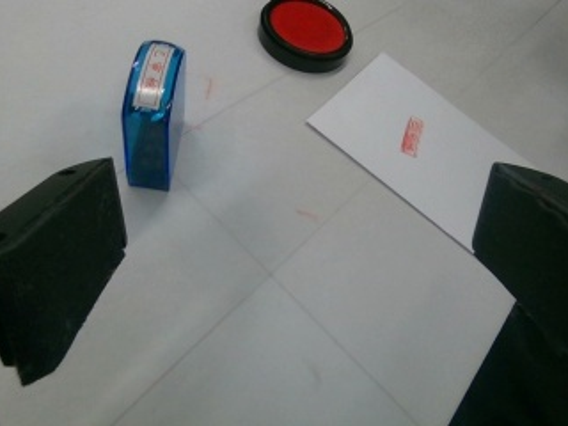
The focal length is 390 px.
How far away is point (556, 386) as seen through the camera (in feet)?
0.728

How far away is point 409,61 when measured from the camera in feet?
1.000

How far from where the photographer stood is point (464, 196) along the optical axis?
0.823 ft

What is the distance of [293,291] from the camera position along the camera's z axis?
189 millimetres

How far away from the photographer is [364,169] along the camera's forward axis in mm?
240

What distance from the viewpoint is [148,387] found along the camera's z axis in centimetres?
15.3

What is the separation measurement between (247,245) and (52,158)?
0.351ft

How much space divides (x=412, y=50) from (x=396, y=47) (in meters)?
0.015

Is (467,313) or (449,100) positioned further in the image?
(449,100)

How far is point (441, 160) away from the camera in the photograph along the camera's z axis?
0.857 ft

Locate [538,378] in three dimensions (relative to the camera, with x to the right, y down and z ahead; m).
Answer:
(0.147, 0.096, 0.225)

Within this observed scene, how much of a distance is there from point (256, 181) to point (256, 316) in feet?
0.245

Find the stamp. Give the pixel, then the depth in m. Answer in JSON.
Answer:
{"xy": [151, 116], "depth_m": 0.160}

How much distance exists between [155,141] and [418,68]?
225 mm

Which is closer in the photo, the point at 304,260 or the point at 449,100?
the point at 304,260

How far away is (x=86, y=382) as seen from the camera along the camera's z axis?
0.484 ft

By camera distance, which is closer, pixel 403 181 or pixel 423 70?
pixel 403 181

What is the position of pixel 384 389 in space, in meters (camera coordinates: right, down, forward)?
(0.046, 0.082, 0.178)
